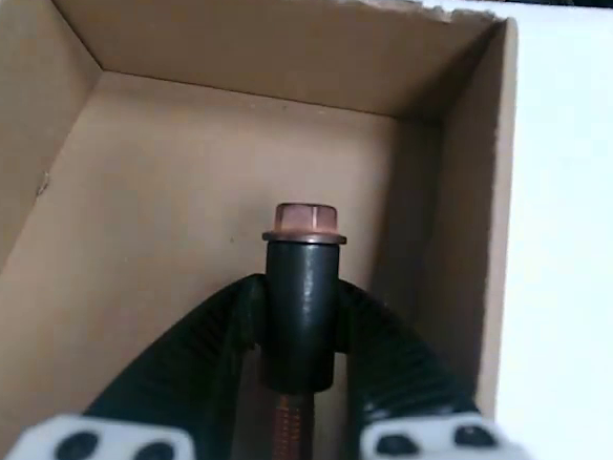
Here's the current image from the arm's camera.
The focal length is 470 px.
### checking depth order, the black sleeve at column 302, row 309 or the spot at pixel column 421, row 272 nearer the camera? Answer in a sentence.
Between the black sleeve at column 302, row 309 and the spot at pixel column 421, row 272, the one that comes first in depth is the black sleeve at column 302, row 309.

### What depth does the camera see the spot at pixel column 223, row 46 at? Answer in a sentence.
In this image, the depth of the spot at pixel column 223, row 46 is roughly 6.5 in.

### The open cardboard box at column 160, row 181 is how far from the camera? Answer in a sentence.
The open cardboard box at column 160, row 181 sits 7.0 in from the camera.

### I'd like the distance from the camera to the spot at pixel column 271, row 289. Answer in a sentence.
From where the picture was taken, the spot at pixel column 271, row 289 is about 5.0 in away.

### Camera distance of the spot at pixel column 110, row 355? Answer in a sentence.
The spot at pixel column 110, row 355 lies at roughly 6.1 in from the camera.

